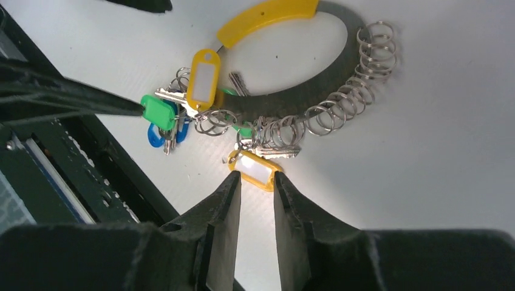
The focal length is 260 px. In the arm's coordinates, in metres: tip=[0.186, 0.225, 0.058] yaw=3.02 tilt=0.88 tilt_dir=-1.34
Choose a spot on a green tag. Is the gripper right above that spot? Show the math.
Green tag: pixel (158, 113)
Where the gripper would land: (284, 162)
Offset right in the picture ≈ -0.104 m
Offset up in the picture ≈ 0.039 m
Picture right, in the arm's axes = (cos(yaw), sin(yaw)) = (cos(3.02), sin(3.02)) = (-0.993, 0.121)
Picture up, in the arm's axes = (-sin(yaw), cos(yaw)) = (-0.121, -0.993)
Move = offset right * picture right + offset up * picture up = -0.104 * (-0.993, 0.121) + 0.039 * (-0.121, -0.993) = (0.099, -0.051) m
New position = tip + move = (0.186, 0.225) + (0.099, -0.051) = (0.285, 0.174) m
Distance to move = sqrt(0.099^2 + (-0.051)^2) = 0.111 m
Lined up (within 0.02 m)? 0.111 >= 0.02, so no
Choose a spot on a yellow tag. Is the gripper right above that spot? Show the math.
Yellow tag: pixel (206, 63)
Where the gripper would land: (284, 162)
Offset right in the picture ≈ -0.059 m
Offset up in the picture ≈ 0.076 m
Picture right, in the arm's axes = (cos(yaw), sin(yaw)) = (cos(3.02), sin(3.02)) = (-0.993, 0.121)
Picture up, in the arm's axes = (-sin(yaw), cos(yaw)) = (-0.121, -0.993)
Move = offset right * picture right + offset up * picture up = -0.059 * (-0.993, 0.121) + 0.076 * (-0.121, -0.993) = (0.049, -0.083) m
New position = tip + move = (0.186, 0.225) + (0.049, -0.083) = (0.235, 0.142) m
Distance to move = sqrt(0.049^2 + (-0.083)^2) = 0.096 m
Lined up (within 0.02 m)? 0.096 >= 0.02, so no
